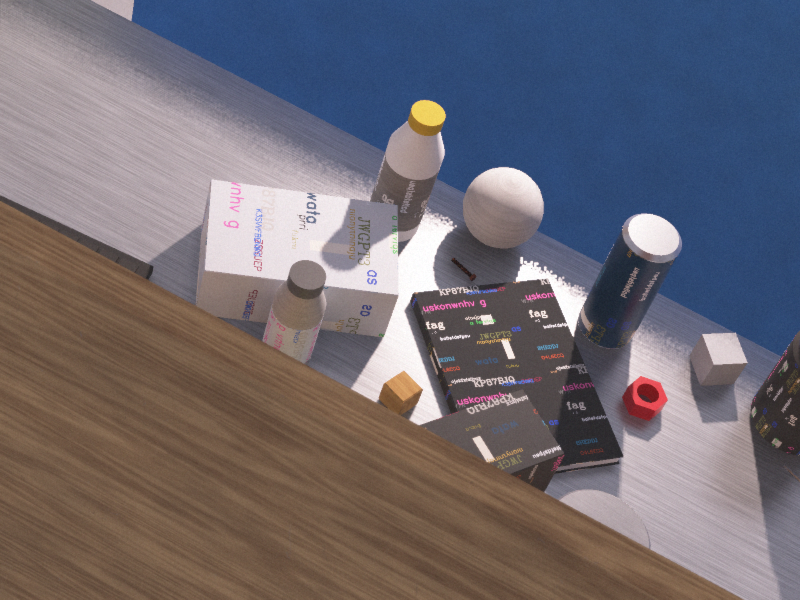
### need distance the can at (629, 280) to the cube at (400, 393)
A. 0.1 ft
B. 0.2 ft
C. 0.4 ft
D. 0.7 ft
D

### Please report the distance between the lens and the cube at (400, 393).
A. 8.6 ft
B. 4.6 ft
B

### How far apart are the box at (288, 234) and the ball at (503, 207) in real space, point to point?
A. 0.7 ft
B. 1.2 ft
A

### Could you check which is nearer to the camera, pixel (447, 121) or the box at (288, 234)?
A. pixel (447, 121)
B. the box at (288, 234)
B

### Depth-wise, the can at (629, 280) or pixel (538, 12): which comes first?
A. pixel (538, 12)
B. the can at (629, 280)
B

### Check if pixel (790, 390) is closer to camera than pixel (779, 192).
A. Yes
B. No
A

